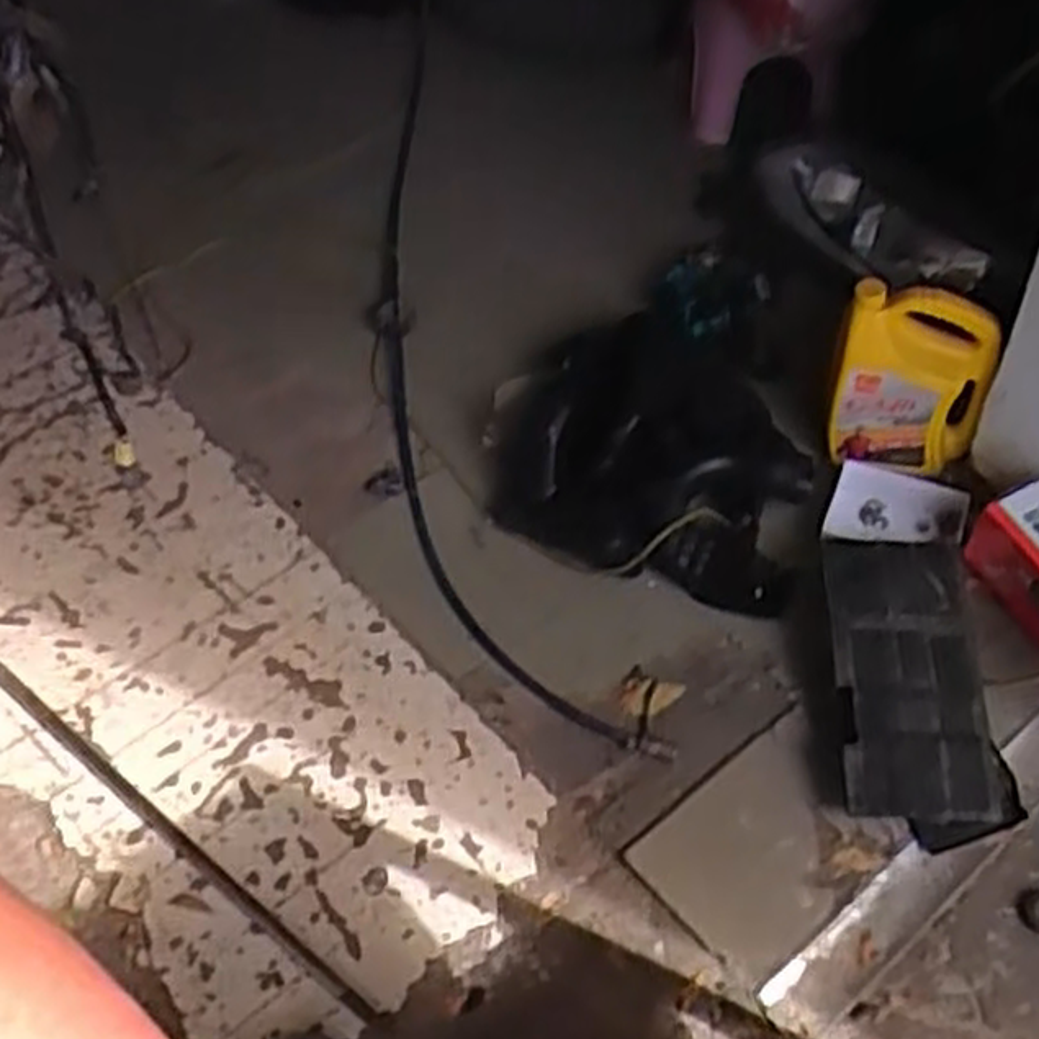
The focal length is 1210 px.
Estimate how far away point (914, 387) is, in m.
1.588
